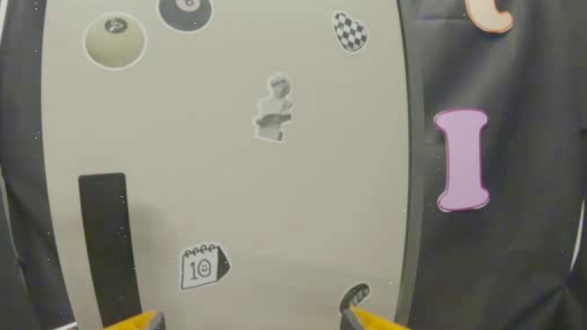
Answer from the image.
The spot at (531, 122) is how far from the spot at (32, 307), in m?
1.698m
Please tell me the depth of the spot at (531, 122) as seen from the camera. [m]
0.933m
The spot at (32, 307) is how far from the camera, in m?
0.887m
